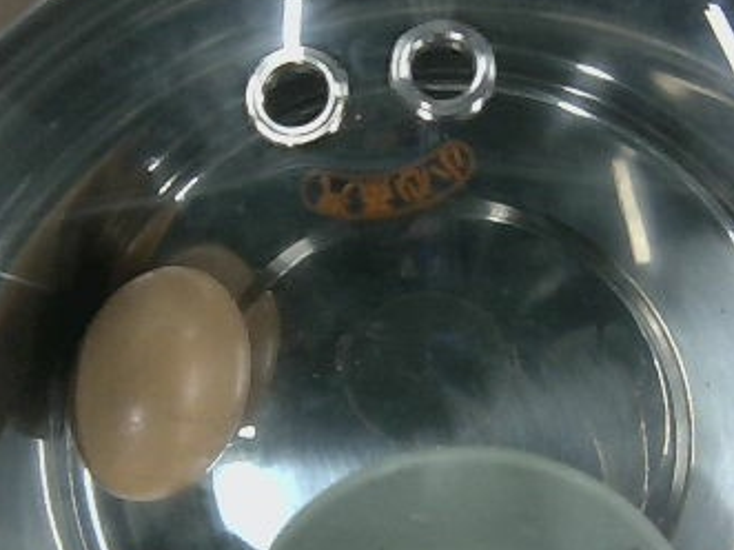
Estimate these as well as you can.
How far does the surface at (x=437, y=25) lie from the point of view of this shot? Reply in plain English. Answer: The depth of the surface at (x=437, y=25) is 21.3 centimetres.
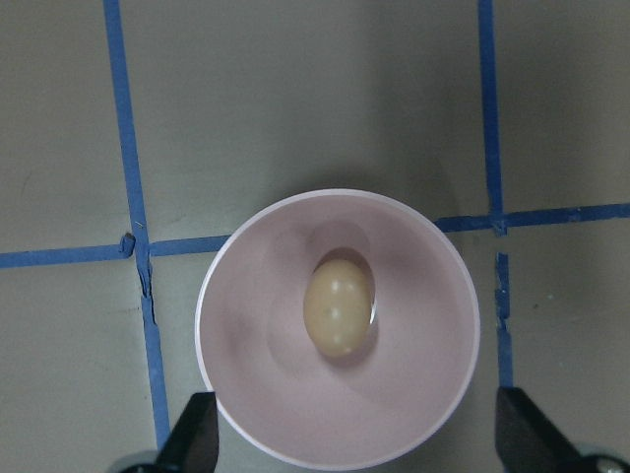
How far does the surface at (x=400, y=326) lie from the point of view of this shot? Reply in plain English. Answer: The depth of the surface at (x=400, y=326) is 29.6 centimetres.
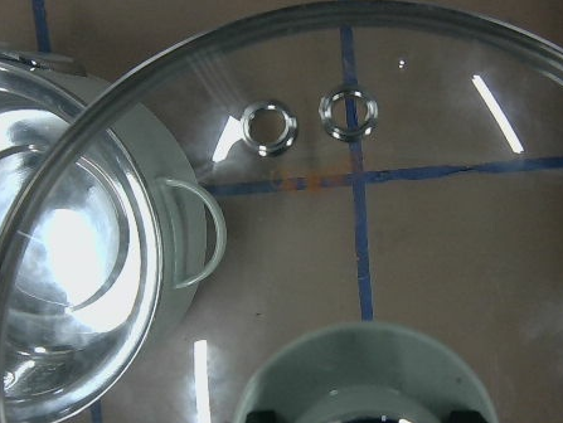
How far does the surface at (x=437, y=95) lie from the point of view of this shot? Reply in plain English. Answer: The depth of the surface at (x=437, y=95) is 45.4 centimetres.
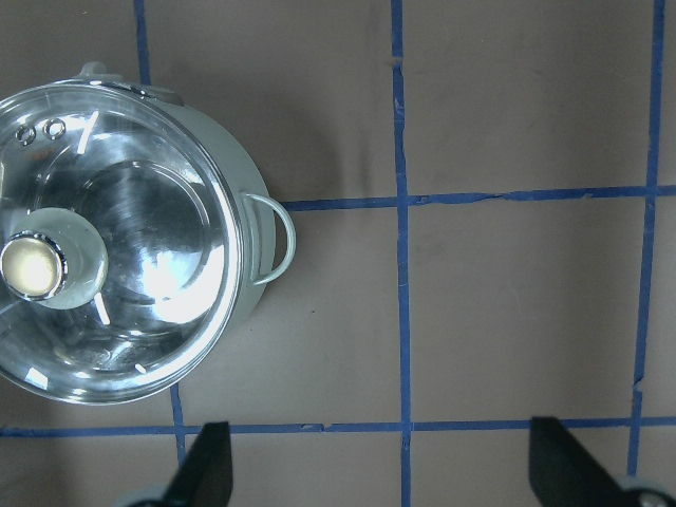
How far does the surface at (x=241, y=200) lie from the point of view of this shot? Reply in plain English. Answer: The depth of the surface at (x=241, y=200) is 36.9 centimetres.
